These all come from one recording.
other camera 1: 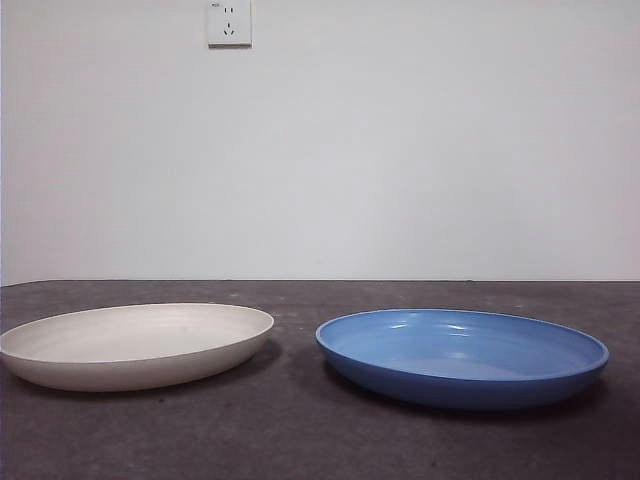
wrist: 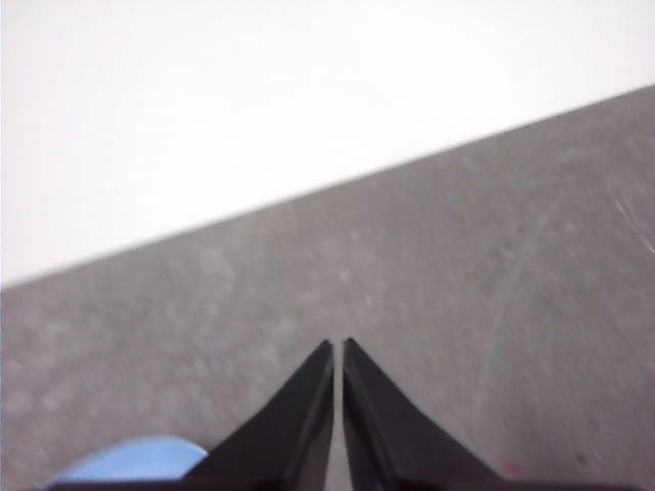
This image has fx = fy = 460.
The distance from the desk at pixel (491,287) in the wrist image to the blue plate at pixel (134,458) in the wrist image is 12.4 inches.
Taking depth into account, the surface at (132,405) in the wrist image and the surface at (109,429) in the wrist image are 1.0 inches apart.
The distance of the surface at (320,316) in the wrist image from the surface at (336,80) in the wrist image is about 14.4 inches.
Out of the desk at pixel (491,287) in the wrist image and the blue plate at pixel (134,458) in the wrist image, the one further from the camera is the desk.
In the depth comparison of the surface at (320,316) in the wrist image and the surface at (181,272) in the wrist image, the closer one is the surface at (320,316) in the wrist image.
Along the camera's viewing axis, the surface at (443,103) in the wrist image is 26.7 inches out.
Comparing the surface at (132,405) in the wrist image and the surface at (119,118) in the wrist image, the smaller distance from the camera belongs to the surface at (132,405) in the wrist image.
